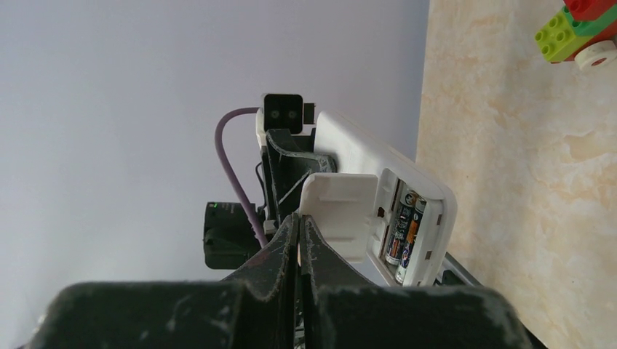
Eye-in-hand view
distance camera to point 204,168 - 63.5cm
spatial distance point 144,145 to point 102,176 - 10.6cm
point 533,315 vs point 41,107 closest - Point 533,315
depth of point 539,254 - 37.3cm
shallower of point 102,176 and point 583,321 - Point 583,321
point 144,145 camera distance - 60.1cm
true distance point 41,107 to point 204,168 - 29.6cm
